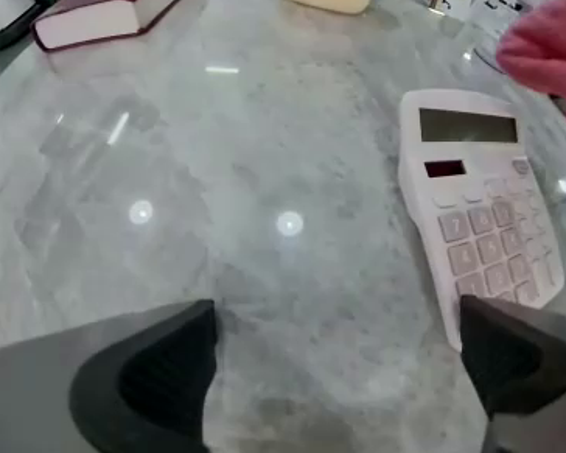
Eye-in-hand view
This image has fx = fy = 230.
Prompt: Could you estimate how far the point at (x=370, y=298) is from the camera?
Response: 11.4 centimeters

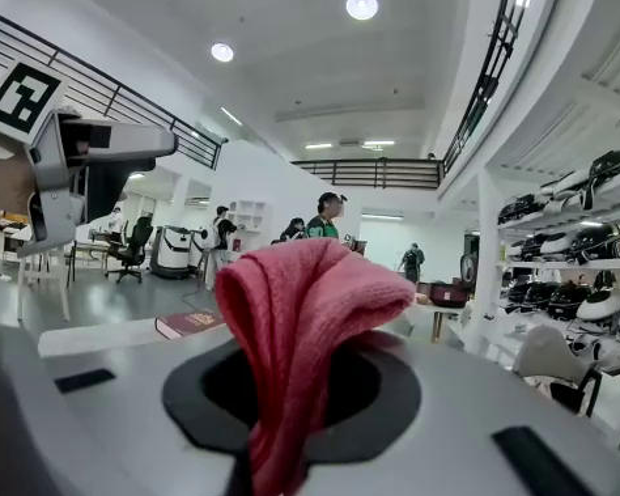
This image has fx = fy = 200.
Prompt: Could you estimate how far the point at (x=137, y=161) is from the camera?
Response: 13.6 centimeters

